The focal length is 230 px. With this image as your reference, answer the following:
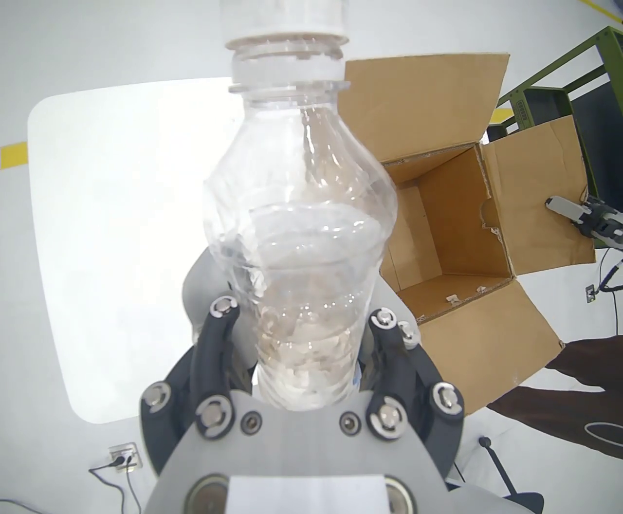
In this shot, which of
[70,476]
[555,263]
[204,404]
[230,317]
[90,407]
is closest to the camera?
[204,404]

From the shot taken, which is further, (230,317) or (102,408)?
(102,408)

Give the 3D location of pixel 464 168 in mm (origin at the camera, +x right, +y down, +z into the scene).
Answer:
(281, -156, 392)

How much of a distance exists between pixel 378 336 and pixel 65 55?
1647 millimetres

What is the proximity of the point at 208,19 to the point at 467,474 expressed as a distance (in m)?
2.77

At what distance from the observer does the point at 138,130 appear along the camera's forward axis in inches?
16.13

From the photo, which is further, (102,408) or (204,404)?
(102,408)

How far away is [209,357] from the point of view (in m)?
0.07

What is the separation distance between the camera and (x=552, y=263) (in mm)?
328

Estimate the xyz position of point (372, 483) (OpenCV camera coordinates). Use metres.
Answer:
(0.015, 0.047, 0.046)

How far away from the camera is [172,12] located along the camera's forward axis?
1002 mm

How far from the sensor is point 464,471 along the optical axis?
1203 millimetres

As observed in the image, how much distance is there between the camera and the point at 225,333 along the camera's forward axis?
0.09m

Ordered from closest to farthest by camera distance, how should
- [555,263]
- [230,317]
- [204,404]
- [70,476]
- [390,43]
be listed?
[204,404] < [230,317] < [555,263] < [70,476] < [390,43]

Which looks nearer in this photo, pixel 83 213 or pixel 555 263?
pixel 555 263

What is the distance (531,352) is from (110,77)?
63.86 inches

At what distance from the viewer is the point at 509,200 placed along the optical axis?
0.35 meters

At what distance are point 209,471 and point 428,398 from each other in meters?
0.06

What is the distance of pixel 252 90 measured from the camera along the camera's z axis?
0.06 meters

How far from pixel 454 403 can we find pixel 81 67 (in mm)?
1592

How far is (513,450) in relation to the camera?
131.8 centimetres

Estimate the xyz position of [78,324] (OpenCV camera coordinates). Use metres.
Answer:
(-0.385, 0.113, 0.375)

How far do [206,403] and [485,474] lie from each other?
2019mm
